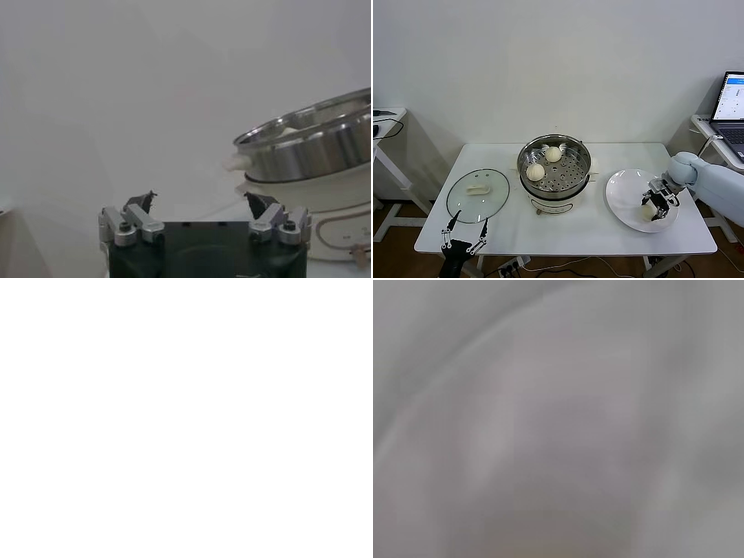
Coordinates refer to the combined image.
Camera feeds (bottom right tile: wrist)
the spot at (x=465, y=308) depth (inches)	10
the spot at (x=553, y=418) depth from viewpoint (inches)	10
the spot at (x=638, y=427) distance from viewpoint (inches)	10
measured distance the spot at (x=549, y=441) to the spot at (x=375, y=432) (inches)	3
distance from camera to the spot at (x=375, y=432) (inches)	10
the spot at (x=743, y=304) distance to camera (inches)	10
